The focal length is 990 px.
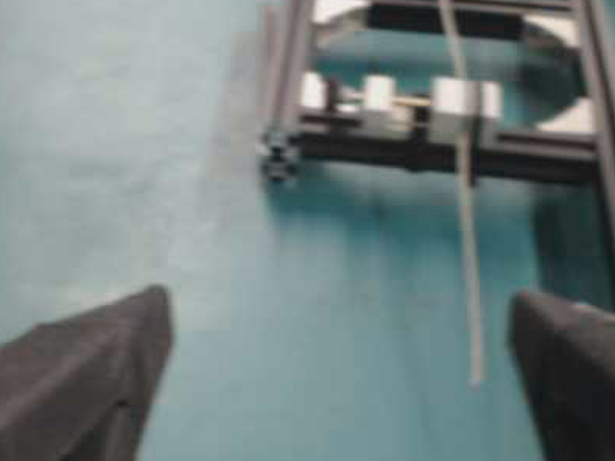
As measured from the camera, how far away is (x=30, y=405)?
11.5 cm

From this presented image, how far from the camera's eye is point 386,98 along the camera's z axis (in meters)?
0.493

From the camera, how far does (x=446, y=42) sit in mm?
618

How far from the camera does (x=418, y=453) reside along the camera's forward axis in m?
0.394

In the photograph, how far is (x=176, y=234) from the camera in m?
0.482

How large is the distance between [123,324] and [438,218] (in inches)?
14.23

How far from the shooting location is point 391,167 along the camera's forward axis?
50.6 cm

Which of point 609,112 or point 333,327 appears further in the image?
point 609,112

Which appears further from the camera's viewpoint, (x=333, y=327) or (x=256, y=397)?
(x=333, y=327)

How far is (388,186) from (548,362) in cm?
38.0

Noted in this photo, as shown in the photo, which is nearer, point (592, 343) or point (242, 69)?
point (592, 343)

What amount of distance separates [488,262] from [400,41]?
19.5 cm

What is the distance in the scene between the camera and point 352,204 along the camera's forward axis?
503 millimetres

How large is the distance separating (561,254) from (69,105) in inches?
10.95

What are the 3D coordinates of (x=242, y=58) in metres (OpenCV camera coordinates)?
(-0.039, -0.102, 0.595)

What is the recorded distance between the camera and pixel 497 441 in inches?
15.76

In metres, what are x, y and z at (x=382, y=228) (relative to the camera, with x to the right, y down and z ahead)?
(0.037, -0.001, 0.491)
